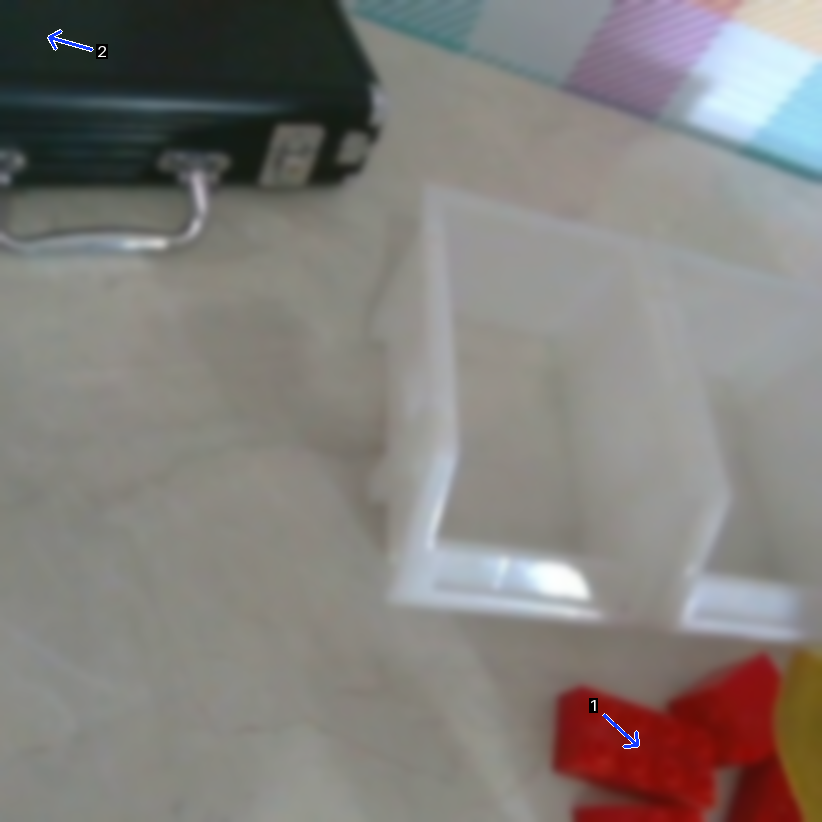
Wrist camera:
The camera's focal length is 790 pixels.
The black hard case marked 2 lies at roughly 0.34 m from the camera.
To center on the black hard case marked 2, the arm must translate left.
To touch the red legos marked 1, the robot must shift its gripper 0.11 m to the right, 0.19 m down and 0.15 m forward.
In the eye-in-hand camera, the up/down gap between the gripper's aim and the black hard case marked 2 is 0.07 m up.
